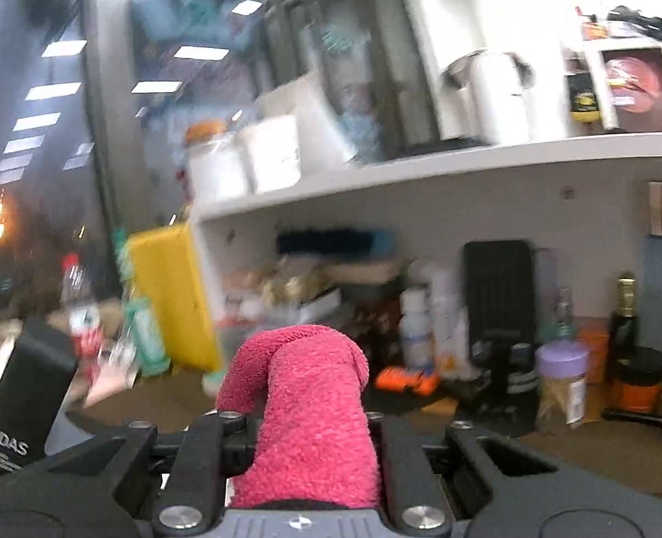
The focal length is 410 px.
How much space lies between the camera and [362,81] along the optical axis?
1.97 m

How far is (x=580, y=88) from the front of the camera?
7.232 ft

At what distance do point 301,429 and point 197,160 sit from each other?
0.49 meters

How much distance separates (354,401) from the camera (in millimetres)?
94

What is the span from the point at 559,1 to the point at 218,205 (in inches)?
119.65

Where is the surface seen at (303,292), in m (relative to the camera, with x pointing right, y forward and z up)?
(-0.031, 0.465, -0.027)

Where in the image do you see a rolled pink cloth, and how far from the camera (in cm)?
[311, 410], 8.7 cm

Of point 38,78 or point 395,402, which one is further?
point 38,78

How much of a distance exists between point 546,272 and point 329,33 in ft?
5.96

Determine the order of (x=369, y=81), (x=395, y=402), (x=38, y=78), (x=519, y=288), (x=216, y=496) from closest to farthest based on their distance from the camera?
(x=216, y=496) → (x=519, y=288) → (x=395, y=402) → (x=38, y=78) → (x=369, y=81)

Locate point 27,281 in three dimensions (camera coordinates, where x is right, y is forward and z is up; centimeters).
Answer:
(-76.4, 84.1, -1.5)

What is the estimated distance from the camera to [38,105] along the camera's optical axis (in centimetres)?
85.1

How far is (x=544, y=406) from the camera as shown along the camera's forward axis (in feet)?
1.02

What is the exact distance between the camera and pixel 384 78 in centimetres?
212.0

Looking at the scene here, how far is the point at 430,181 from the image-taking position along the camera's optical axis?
1.630 ft

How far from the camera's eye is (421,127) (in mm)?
2320

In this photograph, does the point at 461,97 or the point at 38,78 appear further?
the point at 461,97

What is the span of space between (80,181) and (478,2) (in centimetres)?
298.4
